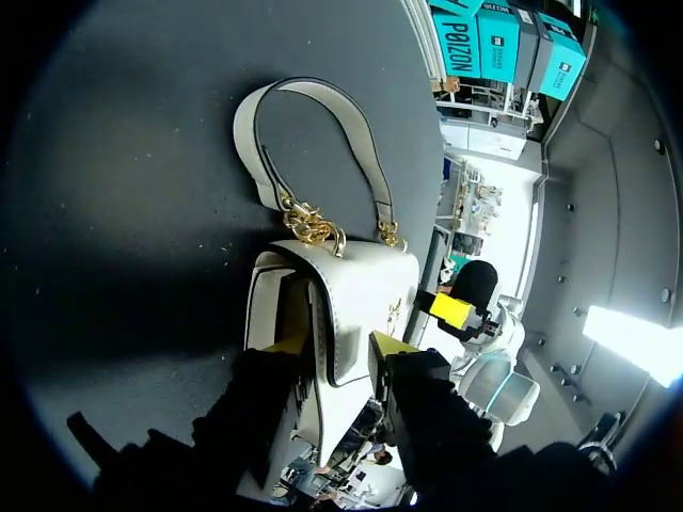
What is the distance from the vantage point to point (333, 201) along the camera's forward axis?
6.47 inches

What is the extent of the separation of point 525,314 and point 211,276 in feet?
17.384

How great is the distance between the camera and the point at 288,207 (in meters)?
0.108

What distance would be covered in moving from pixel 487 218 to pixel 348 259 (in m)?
5.195

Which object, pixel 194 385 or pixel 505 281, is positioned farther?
pixel 505 281

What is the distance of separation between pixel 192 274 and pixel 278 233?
0.054 metres

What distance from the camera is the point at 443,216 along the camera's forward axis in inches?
173.39

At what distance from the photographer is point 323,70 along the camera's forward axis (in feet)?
0.370

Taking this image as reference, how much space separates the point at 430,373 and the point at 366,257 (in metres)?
0.087

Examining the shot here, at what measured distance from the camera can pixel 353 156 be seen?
17.3 centimetres

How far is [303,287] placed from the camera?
0.100 meters

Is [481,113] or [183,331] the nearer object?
[183,331]

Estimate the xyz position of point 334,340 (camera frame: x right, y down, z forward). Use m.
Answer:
(-0.003, 0.040, 0.099)

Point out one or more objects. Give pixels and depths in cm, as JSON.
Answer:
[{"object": "bag", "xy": [363, 282], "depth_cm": 12.6}]

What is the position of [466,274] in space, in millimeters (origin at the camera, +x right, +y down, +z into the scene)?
(191, 31, 305)

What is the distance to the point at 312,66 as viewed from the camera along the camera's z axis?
0.103 metres

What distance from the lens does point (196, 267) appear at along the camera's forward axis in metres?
0.083
